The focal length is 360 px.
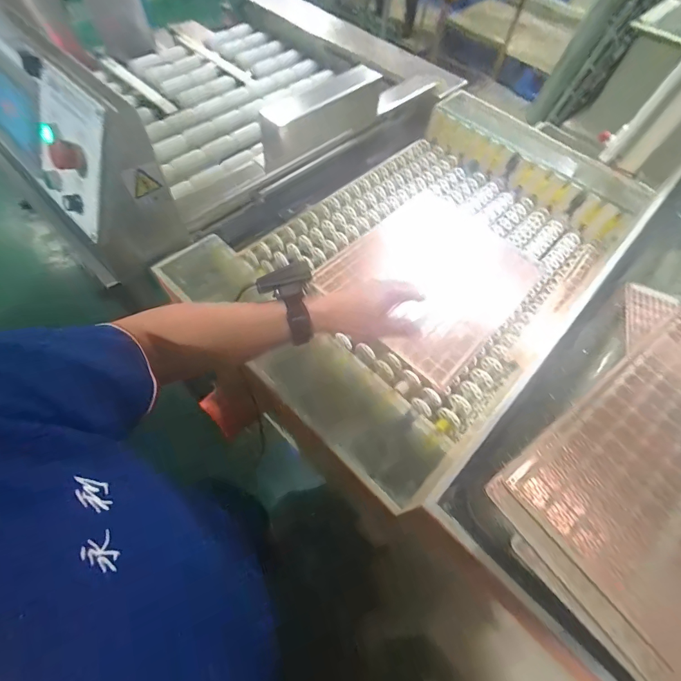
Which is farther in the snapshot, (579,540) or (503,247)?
(503,247)

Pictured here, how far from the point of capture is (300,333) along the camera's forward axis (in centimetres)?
46.9

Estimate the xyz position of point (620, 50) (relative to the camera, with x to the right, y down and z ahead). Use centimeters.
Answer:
(124.2, -128.6, 160.1)

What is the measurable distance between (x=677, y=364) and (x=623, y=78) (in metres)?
1.849

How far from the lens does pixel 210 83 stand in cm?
101.9

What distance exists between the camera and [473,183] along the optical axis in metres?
0.899

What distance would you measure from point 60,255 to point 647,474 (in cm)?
235.4

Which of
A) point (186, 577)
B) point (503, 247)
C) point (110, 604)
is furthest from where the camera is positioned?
point (503, 247)

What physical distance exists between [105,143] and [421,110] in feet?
2.507

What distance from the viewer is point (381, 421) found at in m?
0.533

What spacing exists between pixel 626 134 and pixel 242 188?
0.868m

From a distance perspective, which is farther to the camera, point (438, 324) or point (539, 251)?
point (539, 251)

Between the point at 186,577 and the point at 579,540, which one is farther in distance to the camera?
the point at 186,577

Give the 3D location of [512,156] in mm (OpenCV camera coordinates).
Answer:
(427, -456, 896)

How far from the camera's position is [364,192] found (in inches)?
33.87

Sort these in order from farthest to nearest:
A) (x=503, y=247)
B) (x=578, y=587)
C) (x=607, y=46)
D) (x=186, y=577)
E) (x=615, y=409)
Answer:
(x=607, y=46)
(x=503, y=247)
(x=186, y=577)
(x=615, y=409)
(x=578, y=587)

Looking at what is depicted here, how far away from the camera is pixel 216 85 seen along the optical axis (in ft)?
3.352

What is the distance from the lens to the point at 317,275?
0.718 meters

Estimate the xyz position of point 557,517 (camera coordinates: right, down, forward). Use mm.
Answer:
(177, 144, 297)

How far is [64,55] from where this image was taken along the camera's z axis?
1.567ft

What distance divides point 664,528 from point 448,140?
39.18 inches

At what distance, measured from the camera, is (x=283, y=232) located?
782 mm

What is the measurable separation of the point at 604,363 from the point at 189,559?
656 mm
